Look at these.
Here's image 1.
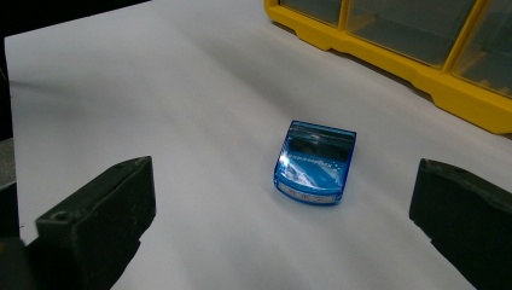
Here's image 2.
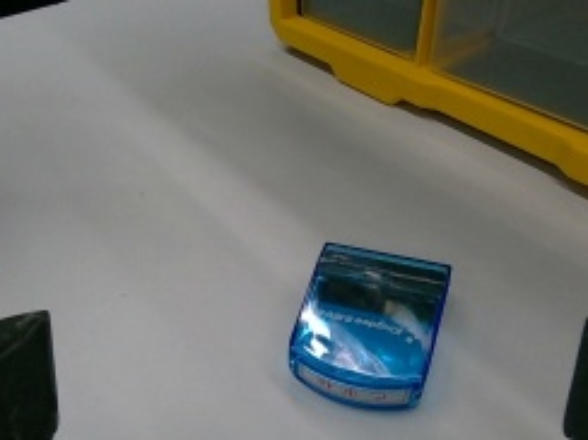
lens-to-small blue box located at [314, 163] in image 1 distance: 18 centimeters
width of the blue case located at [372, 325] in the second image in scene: 5 centimeters
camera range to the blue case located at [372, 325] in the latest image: 18 centimeters
